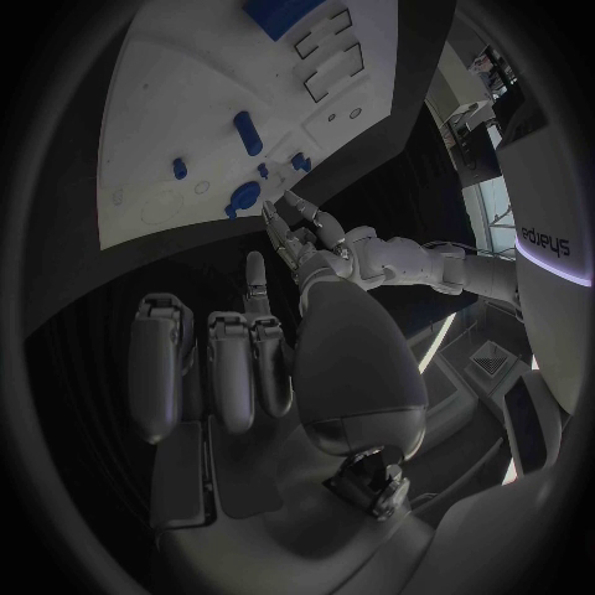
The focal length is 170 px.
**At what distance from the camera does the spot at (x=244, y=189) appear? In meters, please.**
0.258 meters

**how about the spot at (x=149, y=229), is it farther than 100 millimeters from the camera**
Yes

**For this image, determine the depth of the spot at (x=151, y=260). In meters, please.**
0.264 meters

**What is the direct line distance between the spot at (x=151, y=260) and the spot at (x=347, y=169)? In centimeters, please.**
56.2 centimeters

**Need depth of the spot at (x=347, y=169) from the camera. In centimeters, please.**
45.2 centimeters

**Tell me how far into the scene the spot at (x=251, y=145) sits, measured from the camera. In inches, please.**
4.9 inches

